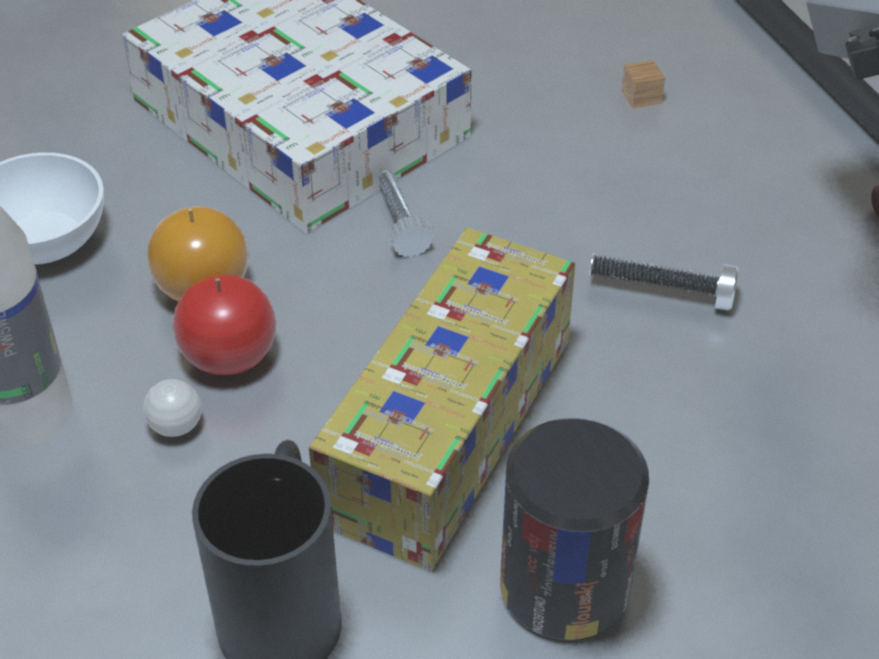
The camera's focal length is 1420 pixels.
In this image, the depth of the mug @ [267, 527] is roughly seventy-eight centimetres.
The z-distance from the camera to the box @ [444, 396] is eighty-one centimetres.
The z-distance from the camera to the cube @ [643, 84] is one hundred eleven centimetres.
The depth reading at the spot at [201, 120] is one hundred five centimetres.
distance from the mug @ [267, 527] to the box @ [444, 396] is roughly twelve centimetres
